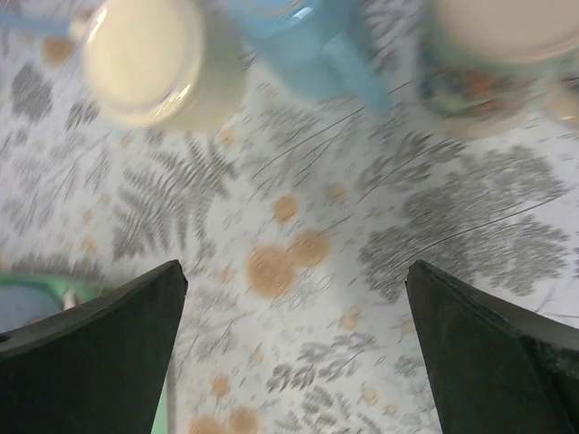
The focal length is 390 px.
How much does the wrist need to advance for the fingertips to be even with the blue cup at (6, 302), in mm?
Looks like 91 millimeters.
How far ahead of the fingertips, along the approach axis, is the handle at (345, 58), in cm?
Roughly 14.4 centimeters ahead of the tips.
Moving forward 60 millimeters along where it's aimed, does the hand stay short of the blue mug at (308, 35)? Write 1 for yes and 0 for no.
1
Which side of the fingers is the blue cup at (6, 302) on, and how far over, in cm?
26.9 centimeters left or so.
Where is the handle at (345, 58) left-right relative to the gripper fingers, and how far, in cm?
Best guess: 3.0 centimeters right.
